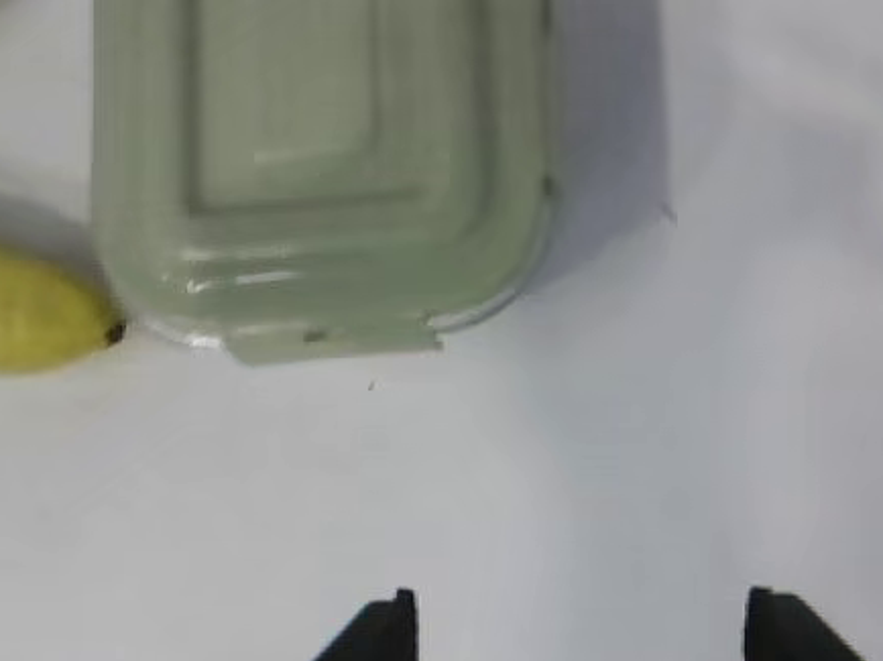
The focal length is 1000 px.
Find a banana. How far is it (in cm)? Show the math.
Position in the image: (7, 314)
Edges: (26, 257), (26, 373)
Size in the image = 373 − 257 = 116 px
True size ≈ 3.0 cm
Distance = focal length × true size ÷ size in the image = 1000 × 3.0 ÷ 116 = 25.9 cm
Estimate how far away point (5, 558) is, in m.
0.277
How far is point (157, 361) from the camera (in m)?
0.281
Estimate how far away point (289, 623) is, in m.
0.272
